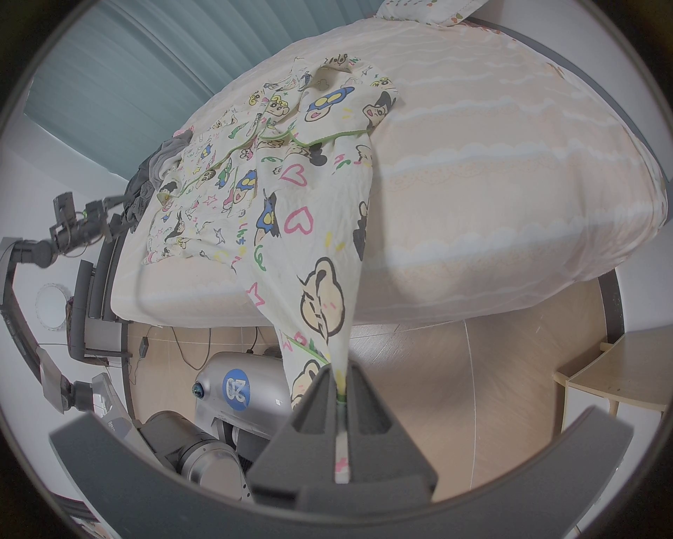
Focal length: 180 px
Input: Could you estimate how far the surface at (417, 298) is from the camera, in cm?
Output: That's 14.6 cm.
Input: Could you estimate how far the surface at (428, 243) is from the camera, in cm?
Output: That's 12.2 cm.
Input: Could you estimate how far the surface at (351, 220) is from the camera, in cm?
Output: That's 10.4 cm.
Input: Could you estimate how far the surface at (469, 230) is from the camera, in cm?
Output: That's 11.1 cm.
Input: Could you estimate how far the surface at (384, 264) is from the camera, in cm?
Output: That's 13.5 cm.
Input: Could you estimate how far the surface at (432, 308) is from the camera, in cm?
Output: That's 15.7 cm.
